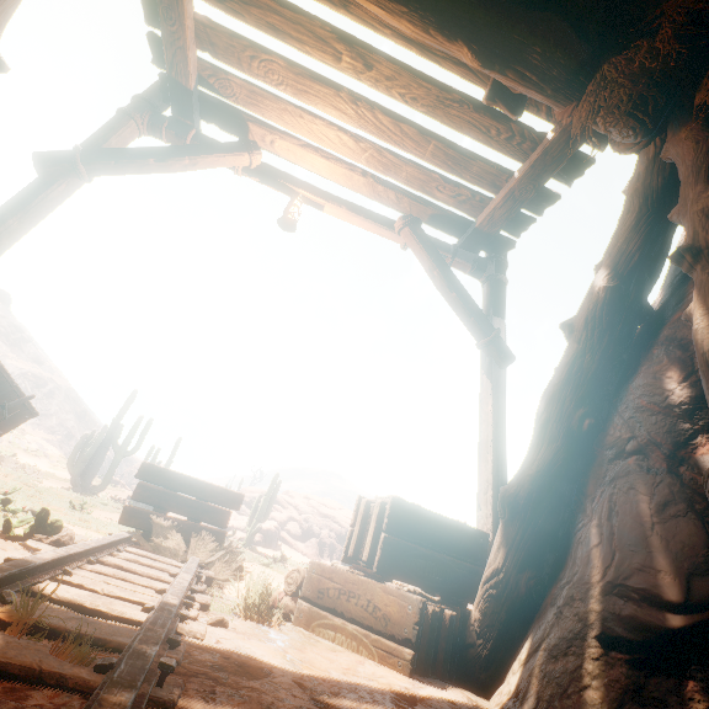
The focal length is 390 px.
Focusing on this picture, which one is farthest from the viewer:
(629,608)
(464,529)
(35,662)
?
(464,529)

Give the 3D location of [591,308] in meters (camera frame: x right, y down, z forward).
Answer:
(1.80, -0.35, 2.98)

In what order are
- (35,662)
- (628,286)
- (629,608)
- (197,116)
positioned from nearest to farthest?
(35,662), (629,608), (628,286), (197,116)

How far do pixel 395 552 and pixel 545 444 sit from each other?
145 cm

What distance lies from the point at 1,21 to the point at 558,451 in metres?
4.73

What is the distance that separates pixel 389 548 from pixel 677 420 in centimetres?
216

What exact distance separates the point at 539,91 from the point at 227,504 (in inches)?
193

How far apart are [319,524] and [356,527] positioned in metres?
29.5

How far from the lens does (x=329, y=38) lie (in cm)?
348

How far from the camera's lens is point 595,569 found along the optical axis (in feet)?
7.79

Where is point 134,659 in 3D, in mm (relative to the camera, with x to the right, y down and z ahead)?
(-718, 993, 1322)

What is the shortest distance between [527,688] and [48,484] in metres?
22.5

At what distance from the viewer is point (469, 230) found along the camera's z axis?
4869 mm

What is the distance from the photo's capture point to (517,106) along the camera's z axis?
3.11 metres

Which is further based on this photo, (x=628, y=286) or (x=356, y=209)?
(x=356, y=209)

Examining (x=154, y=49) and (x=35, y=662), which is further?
(x=154, y=49)

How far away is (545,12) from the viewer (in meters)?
2.64

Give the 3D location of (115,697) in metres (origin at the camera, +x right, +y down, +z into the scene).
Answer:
(-0.63, 0.90, 1.07)

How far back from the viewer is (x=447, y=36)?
2.75 m

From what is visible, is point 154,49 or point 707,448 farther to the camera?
point 154,49

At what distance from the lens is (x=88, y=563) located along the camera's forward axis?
2723mm

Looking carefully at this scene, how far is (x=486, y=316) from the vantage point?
15.8ft

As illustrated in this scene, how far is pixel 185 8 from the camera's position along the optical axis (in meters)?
3.48
